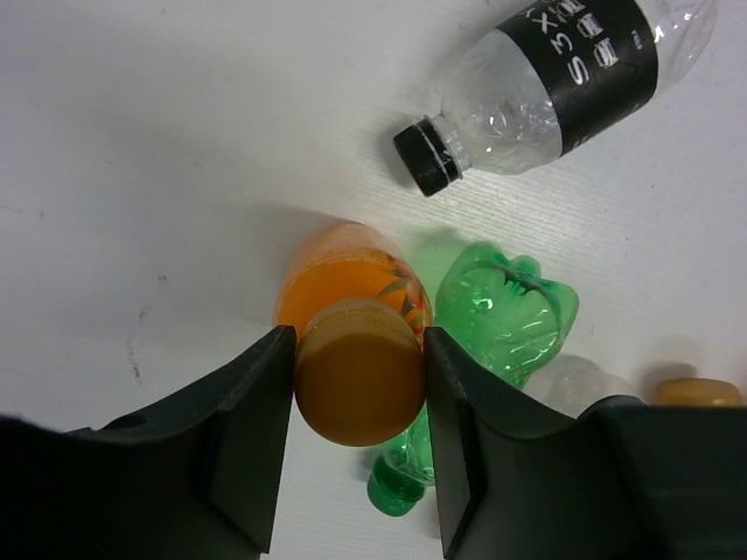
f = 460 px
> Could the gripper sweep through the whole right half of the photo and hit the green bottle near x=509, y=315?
Yes.
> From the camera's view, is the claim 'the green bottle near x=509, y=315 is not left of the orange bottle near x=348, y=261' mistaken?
No.
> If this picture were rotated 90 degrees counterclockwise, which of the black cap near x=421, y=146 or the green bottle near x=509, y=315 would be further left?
The black cap.
